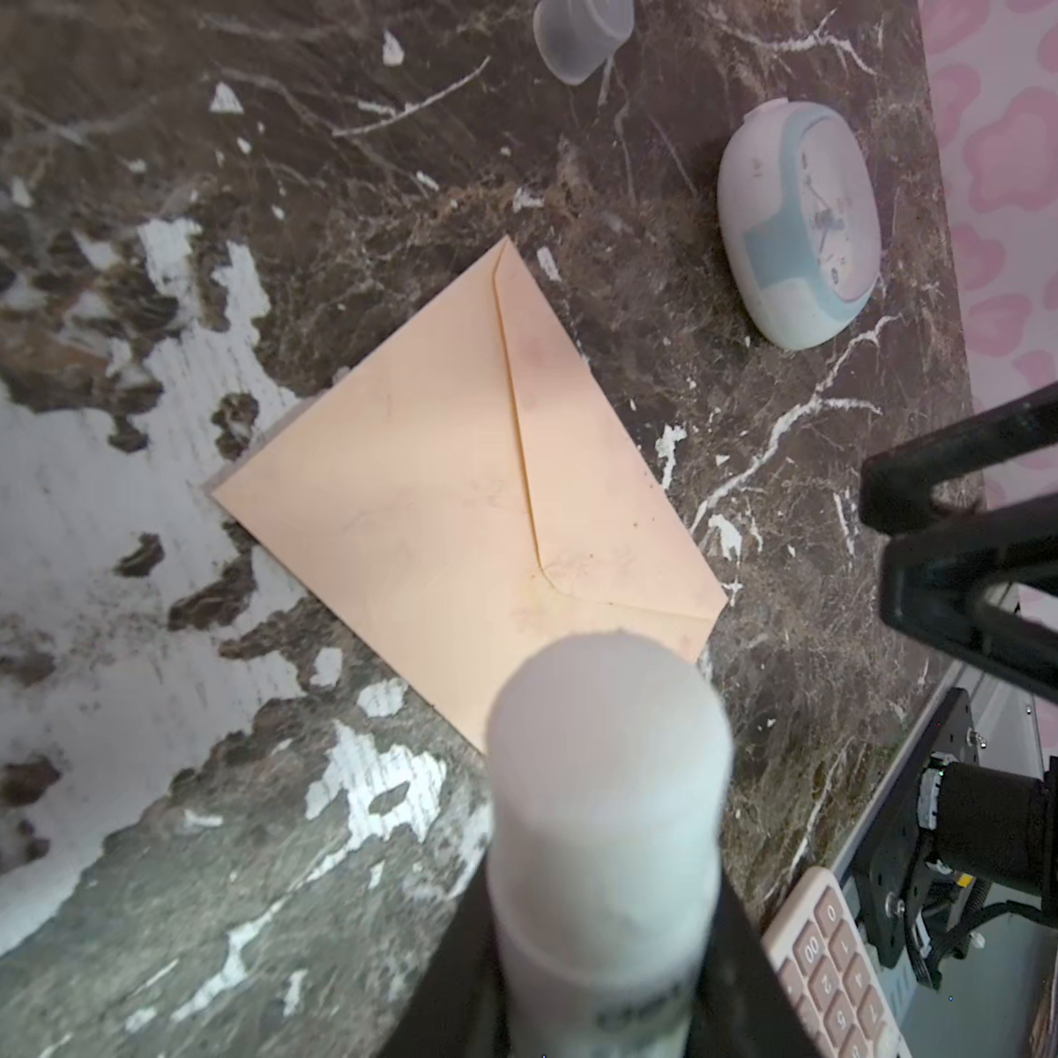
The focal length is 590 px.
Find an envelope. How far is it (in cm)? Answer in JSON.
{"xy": [456, 497], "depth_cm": 16.9}
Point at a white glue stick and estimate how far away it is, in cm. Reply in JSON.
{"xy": [609, 729], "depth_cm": 5.4}
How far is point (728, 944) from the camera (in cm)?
6.8
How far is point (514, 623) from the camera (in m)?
0.181
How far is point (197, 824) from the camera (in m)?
0.128
